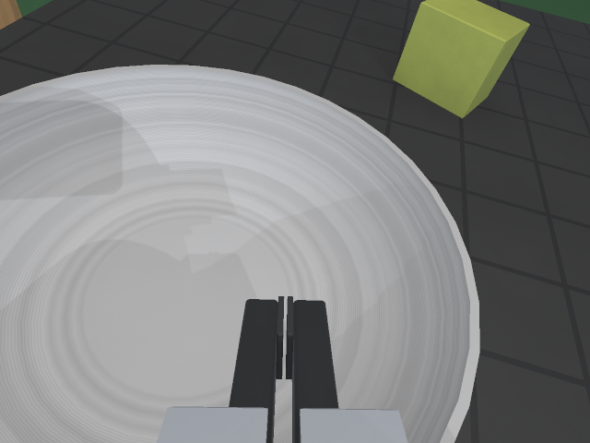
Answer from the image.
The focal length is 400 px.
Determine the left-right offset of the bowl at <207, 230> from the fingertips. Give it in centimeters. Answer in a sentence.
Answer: Relative to the jaws, the side-to-side position of the bowl at <207, 230> is 3.6 centimeters left.
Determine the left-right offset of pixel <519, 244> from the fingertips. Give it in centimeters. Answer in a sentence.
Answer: Relative to the jaws, the side-to-side position of pixel <519, 244> is 12.3 centimeters right.
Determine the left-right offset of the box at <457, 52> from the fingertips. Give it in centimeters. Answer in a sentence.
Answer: Relative to the jaws, the side-to-side position of the box at <457, 52> is 11.1 centimeters right.
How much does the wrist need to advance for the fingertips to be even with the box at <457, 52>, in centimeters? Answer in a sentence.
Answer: The forward offset of the box at <457, 52> from the gripper's fingertips along the approach axis is 19.0 centimeters.
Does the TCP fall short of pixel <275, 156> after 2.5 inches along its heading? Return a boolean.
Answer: true
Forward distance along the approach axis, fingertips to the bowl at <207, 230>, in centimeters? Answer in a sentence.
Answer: Only counting the approach direction, the bowl at <207, 230> is forward of the fingertip plane by 7.0 centimeters.
